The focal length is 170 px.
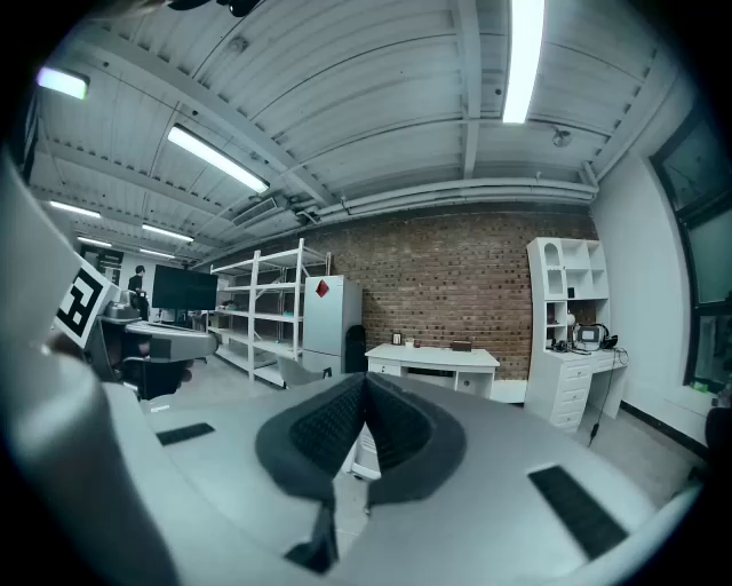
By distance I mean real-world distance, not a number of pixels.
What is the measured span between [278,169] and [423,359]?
2.479 meters

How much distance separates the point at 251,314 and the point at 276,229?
5.108 ft

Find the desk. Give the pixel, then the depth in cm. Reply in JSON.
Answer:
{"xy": [432, 357], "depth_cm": 145.1}

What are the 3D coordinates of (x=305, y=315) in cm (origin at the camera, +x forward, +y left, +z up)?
(185.7, 65.3, -27.7)

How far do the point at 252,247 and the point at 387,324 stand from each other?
10.852ft

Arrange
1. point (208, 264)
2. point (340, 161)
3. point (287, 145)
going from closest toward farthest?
1. point (287, 145)
2. point (340, 161)
3. point (208, 264)

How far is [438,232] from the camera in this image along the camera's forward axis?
1.965 metres

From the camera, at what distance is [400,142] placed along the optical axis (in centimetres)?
144.9

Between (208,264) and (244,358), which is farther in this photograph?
(208,264)

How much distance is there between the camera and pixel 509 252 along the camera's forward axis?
160.6cm

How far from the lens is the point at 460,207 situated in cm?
187.6

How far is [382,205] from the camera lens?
2.009 m

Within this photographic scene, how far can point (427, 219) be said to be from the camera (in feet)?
6.679

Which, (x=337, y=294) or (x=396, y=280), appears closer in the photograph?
(x=337, y=294)

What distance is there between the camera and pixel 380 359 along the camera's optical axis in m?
1.557

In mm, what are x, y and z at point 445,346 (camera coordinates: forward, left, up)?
(1811, -924, -636)

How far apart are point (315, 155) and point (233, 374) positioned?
330.8cm

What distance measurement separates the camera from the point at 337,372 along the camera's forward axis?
5.418 ft
